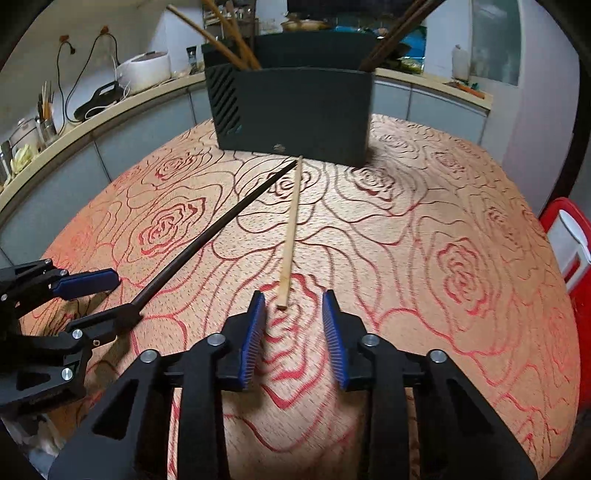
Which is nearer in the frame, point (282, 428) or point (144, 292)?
point (282, 428)

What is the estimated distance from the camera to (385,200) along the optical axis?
0.669ft

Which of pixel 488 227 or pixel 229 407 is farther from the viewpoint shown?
pixel 488 227

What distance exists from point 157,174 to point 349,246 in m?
0.27

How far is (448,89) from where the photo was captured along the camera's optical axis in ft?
2.08

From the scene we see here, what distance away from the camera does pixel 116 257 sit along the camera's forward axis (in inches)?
6.36

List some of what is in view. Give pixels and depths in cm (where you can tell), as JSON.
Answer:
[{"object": "light wooden chopstick", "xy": [292, 225], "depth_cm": 18.0}, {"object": "dark utensil holder", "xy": [296, 111], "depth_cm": 22.4}, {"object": "black chopstick", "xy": [204, 238], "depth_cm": 17.3}, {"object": "white kettle", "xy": [569, 240]}, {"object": "white rice cooker", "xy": [148, 70]}]

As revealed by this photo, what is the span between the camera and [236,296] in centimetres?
13.8

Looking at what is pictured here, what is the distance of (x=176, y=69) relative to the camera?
830 mm

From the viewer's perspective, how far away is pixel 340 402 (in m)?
0.09

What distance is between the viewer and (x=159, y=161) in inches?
11.66

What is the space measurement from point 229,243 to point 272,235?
3.3 cm

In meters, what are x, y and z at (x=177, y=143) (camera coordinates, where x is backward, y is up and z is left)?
(-0.348, 0.179, 0.213)

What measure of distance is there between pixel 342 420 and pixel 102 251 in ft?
0.80

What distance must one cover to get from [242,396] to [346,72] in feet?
0.88

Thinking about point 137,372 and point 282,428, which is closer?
point 137,372

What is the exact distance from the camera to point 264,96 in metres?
0.22

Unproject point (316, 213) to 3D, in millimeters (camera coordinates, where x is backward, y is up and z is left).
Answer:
(-192, 25, -19)
